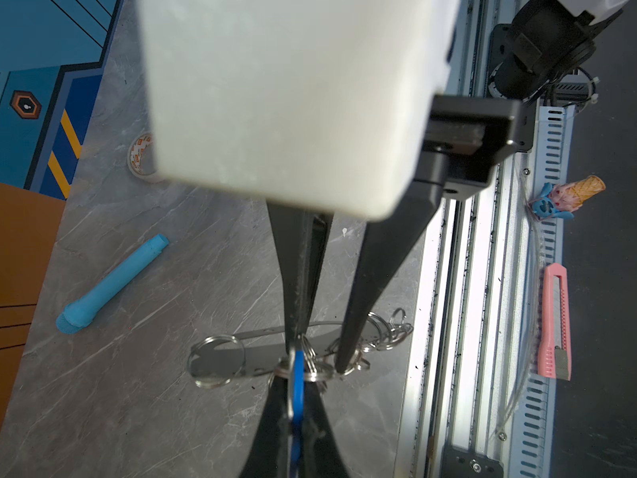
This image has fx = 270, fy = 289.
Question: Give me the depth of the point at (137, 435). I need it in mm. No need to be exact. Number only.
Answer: 438

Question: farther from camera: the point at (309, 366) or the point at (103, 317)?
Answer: point at (103, 317)

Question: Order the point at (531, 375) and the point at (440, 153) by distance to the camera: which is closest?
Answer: point at (440, 153)

